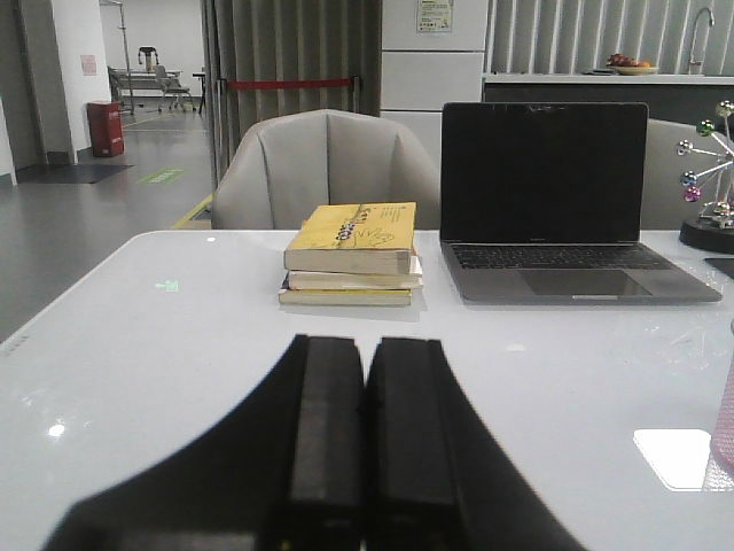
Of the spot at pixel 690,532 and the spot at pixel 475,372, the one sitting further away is the spot at pixel 475,372.
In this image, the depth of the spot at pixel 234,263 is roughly 79.7 cm.
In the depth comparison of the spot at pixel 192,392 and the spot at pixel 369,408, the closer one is the spot at pixel 369,408.
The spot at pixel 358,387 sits 9.9 cm from the camera.
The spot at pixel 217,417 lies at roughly 45.1 cm from the camera.
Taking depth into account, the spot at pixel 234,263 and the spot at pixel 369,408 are 72.8 cm apart.
